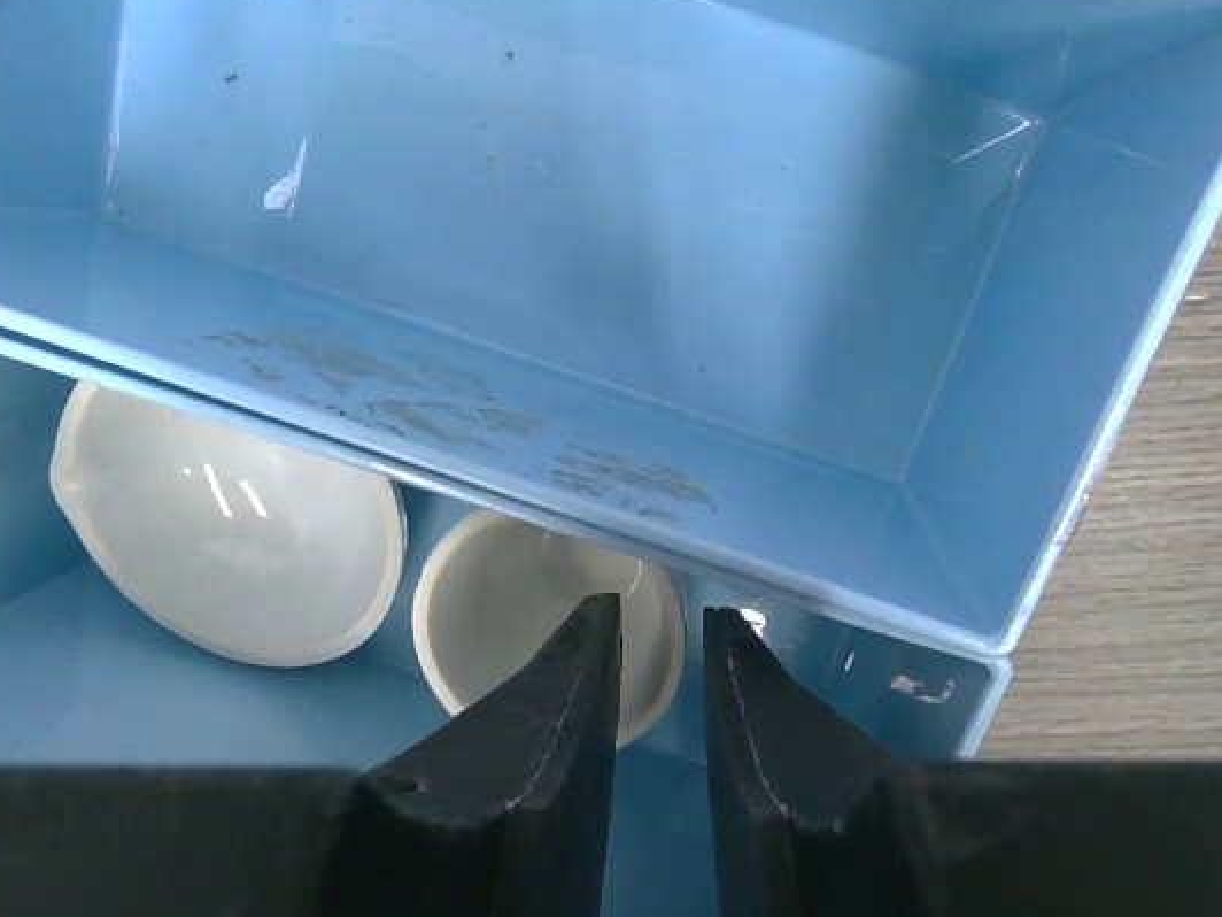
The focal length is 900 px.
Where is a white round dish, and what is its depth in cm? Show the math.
Location: (260, 548)
Edge pixels: (52, 484), (390, 595)
Apparent span = √((390 - 52)² + (595 - 484)²) = 356 px
True span ≈ 6.4 cm
Depth = focal length × true span / apparent span = 900 × 6.4 / 356 = 16.2 cm
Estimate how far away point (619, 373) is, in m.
0.171
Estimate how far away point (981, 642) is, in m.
0.102
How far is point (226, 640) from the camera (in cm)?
16.9
